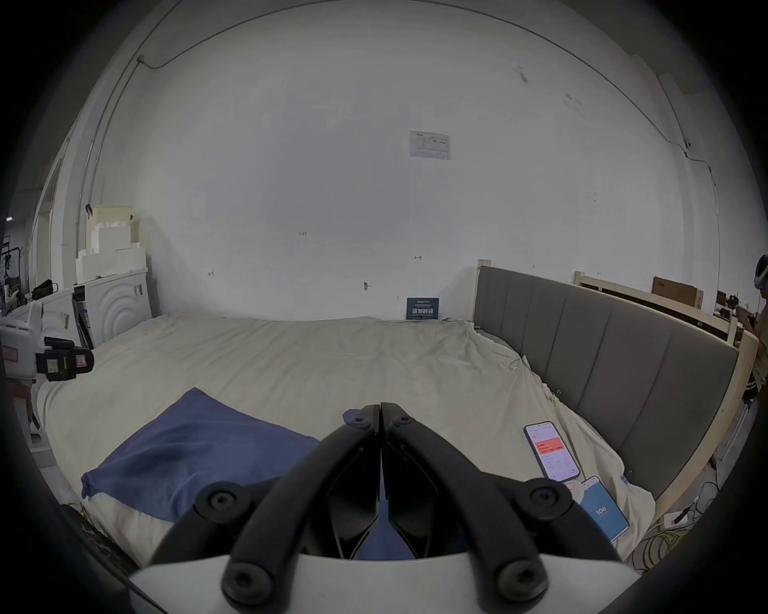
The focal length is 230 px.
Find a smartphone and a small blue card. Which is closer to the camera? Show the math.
Smartphone: pixel (556, 448), depth ≈ 31.9 cm
Small blue card: pixel (420, 307), depth ≈ 123.0 cm
Compare the depths: 31.9 < 123.0
Closer to the camera: smartphone
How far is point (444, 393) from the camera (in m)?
0.551
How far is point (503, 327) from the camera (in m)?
0.806
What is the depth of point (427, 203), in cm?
109.6
